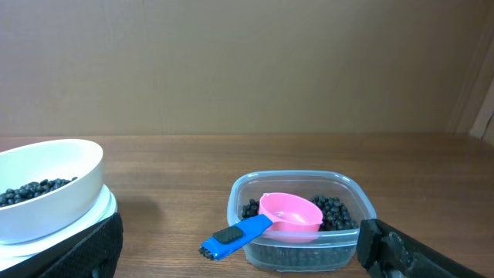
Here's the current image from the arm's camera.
Which way must you shift to be aligned with the pink plastic scoop at <289, 213>: left or right? -> right
If the gripper moves 0.09 m in the direction it points, is it still short of the pink plastic scoop at <289, 213>, or not? Write 1 for yes and 0 for no. -> 1
Should the TCP slide left or right to align with the bowl at <65, 158>? -> left
How far is it, along the gripper's heading, from the fingertips to the bowl at <65, 158>? -> 0.269 m
